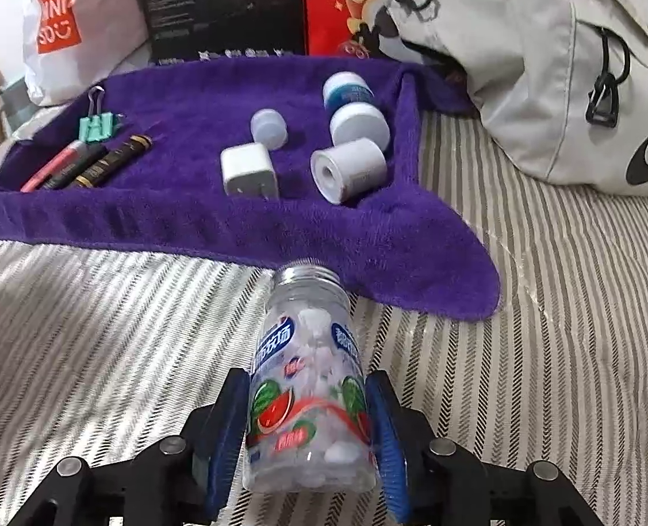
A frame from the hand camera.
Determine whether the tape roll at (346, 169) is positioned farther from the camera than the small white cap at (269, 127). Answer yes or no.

No.

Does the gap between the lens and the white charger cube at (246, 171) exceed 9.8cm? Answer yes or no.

Yes.

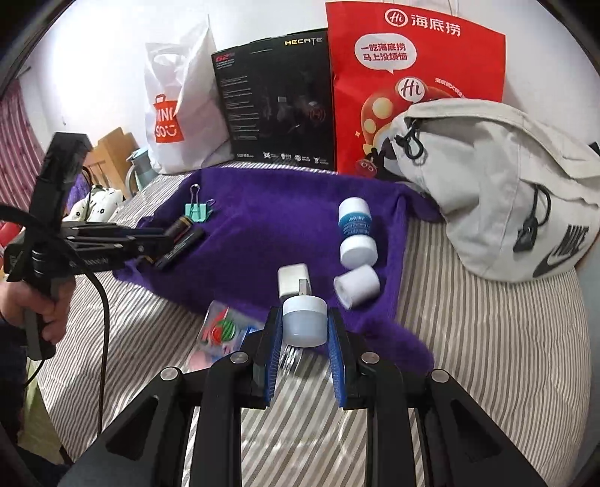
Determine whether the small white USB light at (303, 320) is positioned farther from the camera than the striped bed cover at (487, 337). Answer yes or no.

No.

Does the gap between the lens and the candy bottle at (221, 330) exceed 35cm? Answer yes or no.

No.

